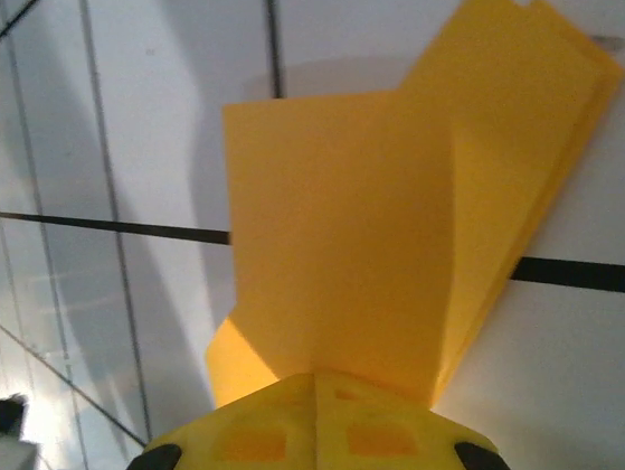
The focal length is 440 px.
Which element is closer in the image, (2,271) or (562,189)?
(562,189)

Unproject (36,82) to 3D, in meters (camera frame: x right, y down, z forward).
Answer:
(-0.134, -0.074, 0.210)

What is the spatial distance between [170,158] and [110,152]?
0.044m

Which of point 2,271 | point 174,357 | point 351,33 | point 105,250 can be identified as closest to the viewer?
point 351,33

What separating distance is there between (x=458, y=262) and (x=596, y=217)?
0.066 ft

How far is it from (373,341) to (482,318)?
2.0 cm

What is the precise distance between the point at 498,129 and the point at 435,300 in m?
0.029

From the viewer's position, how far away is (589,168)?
0.205 feet

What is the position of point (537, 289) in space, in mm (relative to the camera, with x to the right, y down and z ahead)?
(36, 9, 70)

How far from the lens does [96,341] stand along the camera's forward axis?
0.215 metres

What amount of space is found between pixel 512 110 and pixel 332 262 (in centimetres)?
4.0

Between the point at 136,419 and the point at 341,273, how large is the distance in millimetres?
161

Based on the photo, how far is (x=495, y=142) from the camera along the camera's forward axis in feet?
0.212

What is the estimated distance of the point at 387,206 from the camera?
0.075 metres

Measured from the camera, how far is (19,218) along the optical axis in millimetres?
273

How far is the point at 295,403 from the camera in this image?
0.076 metres

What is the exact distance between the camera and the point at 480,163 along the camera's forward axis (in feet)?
0.217

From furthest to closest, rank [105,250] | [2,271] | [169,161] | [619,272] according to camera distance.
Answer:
[2,271], [105,250], [169,161], [619,272]

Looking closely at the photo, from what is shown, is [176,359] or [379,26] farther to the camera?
[176,359]

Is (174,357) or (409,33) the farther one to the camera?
(174,357)

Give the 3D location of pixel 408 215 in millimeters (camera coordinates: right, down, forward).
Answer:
(16, -3, 73)

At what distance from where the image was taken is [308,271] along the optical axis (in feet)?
0.290

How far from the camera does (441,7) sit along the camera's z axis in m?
0.073
